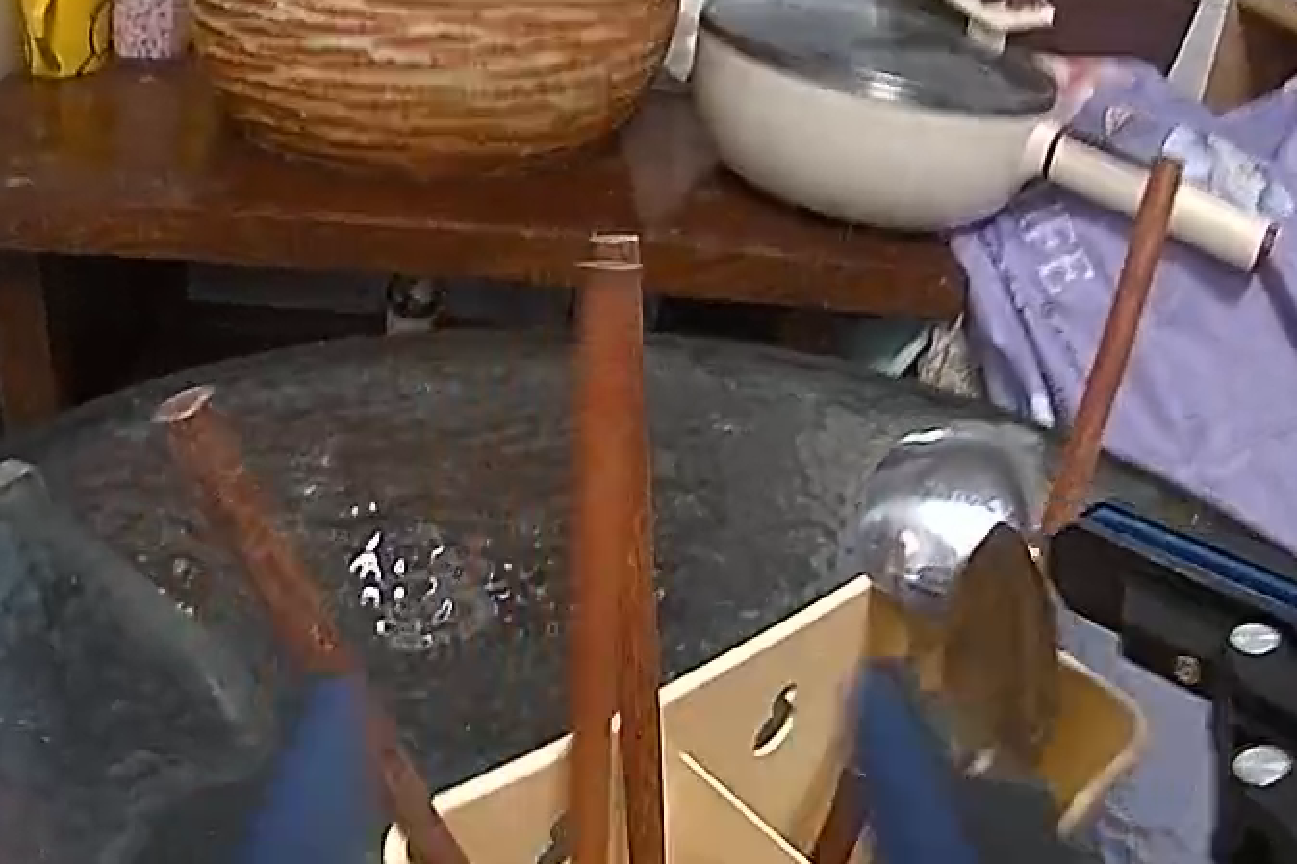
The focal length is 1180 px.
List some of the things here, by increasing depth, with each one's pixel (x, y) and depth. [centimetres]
- wooden chopstick: [1149, 235]; 23.3 cm
- metal spoon: [928, 503]; 25.4 cm

